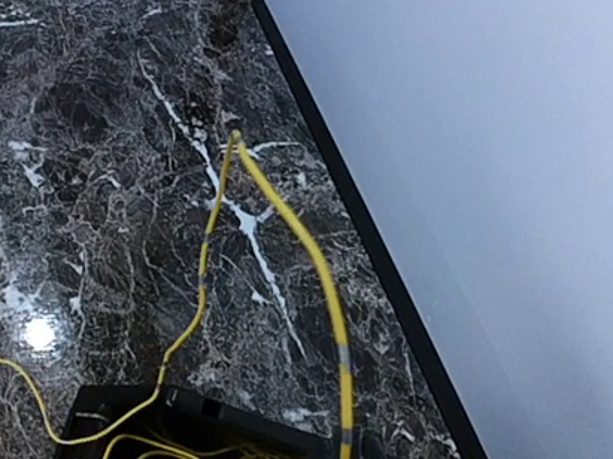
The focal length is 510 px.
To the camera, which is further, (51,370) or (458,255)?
(458,255)

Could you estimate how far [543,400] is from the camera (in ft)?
0.940

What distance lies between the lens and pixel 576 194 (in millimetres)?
261

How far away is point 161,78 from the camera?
402 millimetres

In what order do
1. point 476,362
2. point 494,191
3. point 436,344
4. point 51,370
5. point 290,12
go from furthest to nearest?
point 290,12 > point 436,344 > point 476,362 > point 494,191 > point 51,370

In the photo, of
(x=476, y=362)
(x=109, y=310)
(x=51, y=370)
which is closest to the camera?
(x=51, y=370)

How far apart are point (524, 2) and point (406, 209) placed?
0.179 metres

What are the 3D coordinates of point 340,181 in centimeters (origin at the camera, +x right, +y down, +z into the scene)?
(2.8, -4.0, 41.6)

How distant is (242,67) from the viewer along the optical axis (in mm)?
451

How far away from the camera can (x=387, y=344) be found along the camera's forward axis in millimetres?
334

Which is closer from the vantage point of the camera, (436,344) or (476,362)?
(476,362)

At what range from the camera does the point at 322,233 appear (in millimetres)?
371

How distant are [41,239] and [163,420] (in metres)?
0.149

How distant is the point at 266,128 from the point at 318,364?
0.662ft

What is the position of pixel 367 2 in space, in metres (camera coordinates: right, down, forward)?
(0.051, -0.196, 0.410)

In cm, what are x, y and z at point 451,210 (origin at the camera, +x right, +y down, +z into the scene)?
(10.1, -1.3, 34.9)

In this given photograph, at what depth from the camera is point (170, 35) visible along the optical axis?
17.34 inches

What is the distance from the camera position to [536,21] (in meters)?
0.270

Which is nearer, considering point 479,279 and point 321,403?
point 321,403

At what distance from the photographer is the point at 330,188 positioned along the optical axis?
0.403m

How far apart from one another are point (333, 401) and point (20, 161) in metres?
0.253

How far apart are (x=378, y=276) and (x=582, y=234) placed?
0.161 m

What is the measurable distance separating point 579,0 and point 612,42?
0.034 m
